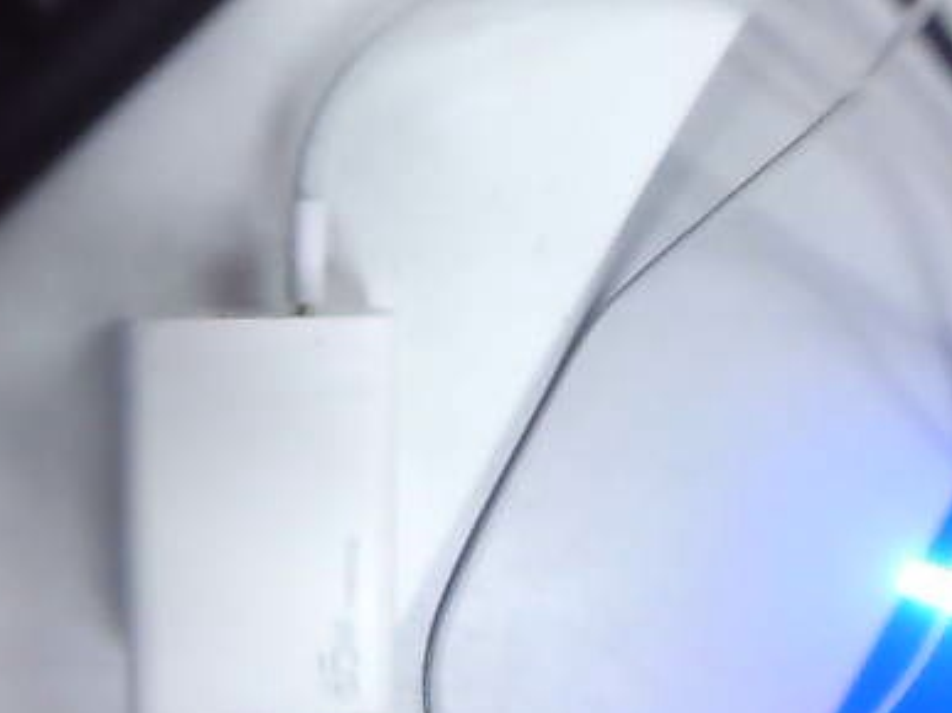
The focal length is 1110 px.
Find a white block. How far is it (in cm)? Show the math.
Location: (264, 519)
Endpoints: (121, 531), (392, 531)
Size in the image = 392 - 121 = 271 px
Actual size: about 4.3 cm
Distance = focal length * actual size / size in the image = 1110 * 4.3 / 271 = 17.6 cm
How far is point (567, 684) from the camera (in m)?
0.278
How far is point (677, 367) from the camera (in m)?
0.273
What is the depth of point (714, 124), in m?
0.262
